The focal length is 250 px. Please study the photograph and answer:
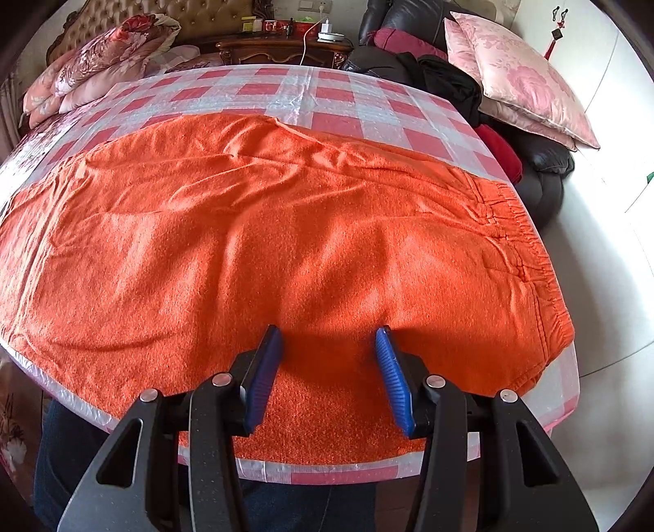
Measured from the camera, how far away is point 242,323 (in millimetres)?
115

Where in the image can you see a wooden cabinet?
(282, 45)

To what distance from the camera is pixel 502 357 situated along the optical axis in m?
0.112

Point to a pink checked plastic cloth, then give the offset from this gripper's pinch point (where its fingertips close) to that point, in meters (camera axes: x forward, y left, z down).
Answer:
(303,94), offset (0.159, 0.036, -0.283)

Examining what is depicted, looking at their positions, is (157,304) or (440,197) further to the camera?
(440,197)

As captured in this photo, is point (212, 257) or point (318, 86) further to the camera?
point (318, 86)

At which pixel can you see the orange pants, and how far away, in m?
(262,229), 0.140 m

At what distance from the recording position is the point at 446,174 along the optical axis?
17.5 cm

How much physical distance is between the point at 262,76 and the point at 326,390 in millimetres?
458

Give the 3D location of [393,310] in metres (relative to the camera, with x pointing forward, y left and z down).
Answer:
(0.121, -0.032, 0.019)

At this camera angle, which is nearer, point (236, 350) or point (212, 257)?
point (236, 350)

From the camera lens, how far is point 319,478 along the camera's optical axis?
9.1 centimetres

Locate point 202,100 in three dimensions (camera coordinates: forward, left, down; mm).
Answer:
(261, 177, -241)

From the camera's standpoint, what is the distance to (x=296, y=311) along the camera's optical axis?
12.1 cm

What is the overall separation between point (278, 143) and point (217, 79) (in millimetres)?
312

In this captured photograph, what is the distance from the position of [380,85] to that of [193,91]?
32.7 cm

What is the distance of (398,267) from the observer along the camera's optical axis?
0.131 meters

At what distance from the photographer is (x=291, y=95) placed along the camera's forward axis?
0.926 ft

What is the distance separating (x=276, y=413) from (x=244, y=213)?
0.370 ft

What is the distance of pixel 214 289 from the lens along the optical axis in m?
0.121

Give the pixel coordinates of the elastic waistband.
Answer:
(519, 242)
